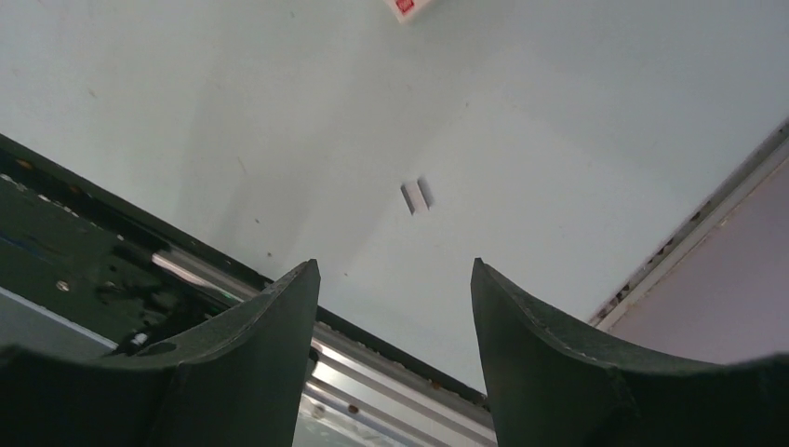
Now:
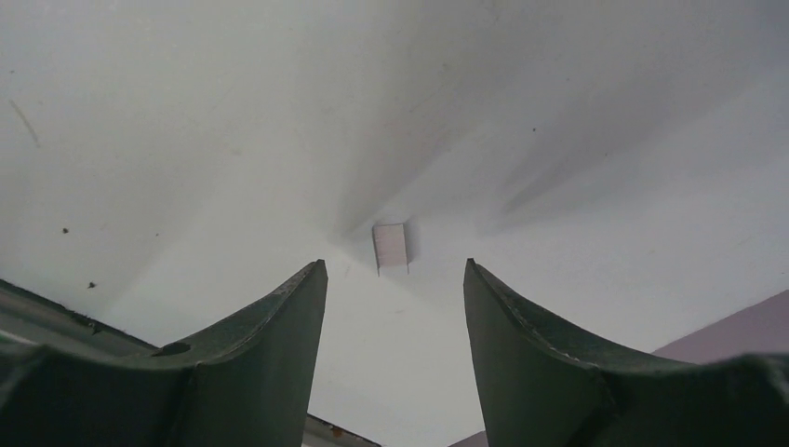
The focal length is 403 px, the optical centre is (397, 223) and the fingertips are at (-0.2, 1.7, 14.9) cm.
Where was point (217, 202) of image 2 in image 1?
[323, 190]
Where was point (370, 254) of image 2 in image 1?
[404, 205]
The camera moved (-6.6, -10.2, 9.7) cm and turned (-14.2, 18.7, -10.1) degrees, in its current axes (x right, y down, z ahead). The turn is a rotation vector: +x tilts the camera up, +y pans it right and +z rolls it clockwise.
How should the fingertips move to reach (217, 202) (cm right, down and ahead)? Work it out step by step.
Match in image 1: (323, 190)
Lens distortion: small
Without the rotation = (323, 190) rotated by (14.2, -18.7, 10.1) degrees = (182, 45)
Disparity in y = 45 - 202 = -157 px
Pixels from centre = 45 - 223 = -178 px
Depth = (focal length * move down - pixels from centre * move ahead) / disparity = (403 * (-10.2) - (-178) * 9.7) / (-157) = (-4110.6 - (-1726.6)) / (-157) = -2384 / (-157) = 15.2 cm
Right of the camera = (x - centre x) * depth / focal length = (217 - 397) * 15.2 / 403 = -6.8 cm
Down from the camera = (y - centre y) * depth / focal length = (202 - 223) * 15.2 / 403 = -0.8 cm
From the fingertips = (right, down, depth) - fingertips = (-6.8, -0.8, 15.2) - (-0.2, 1.7, 14.9) = (-6.6, -2.5, 0.3) cm
Between the fingers? no
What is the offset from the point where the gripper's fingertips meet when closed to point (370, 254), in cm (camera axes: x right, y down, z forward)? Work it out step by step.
Match in image 1: (404, 205)
Lens distortion: small
Without the rotation = (404, 205) rotated by (14.2, -18.7, 10.1) degrees = (279, 87)
Disparity in y = 87 - 254 = -167 px
Pixels from centre = 87 - 223 = -136 px
Depth = (focal length * move down - pixels from centre * move ahead) / disparity = (403 * (-10.2) - (-136) * 9.7) / (-167) = (-4110.6 - (-1319.2)) / (-167) = -2791.4 / (-167) = 16.7 cm
Right of the camera = (x - centre x) * depth / focal length = (370 - 397) * 16.7 / 403 = -1.1 cm
Down from the camera = (y - centre y) * depth / focal length = (254 - 223) * 16.7 / 403 = 1.3 cm
From the fingertips = (right, down, depth) - fingertips = (-1.1, 1.3, 16.7) - (-0.2, 1.7, 14.9) = (-0.9, -0.4, 1.8) cm
Between the fingers? maybe
